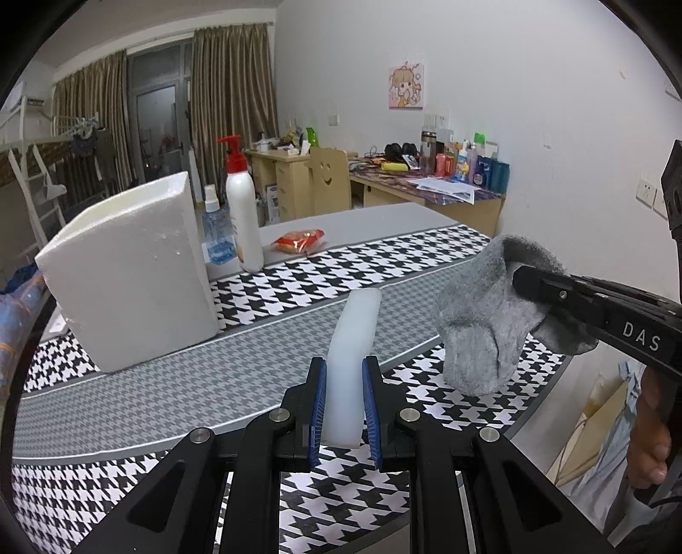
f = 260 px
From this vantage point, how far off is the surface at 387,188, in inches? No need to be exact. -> ~34 in
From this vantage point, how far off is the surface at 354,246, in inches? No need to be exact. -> ~17 in
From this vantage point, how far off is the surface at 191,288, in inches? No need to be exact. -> ~9 in
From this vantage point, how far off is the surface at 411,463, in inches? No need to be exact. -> ~3 in
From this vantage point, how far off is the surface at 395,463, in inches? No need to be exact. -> ~3 in
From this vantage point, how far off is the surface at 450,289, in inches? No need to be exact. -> ~6 in
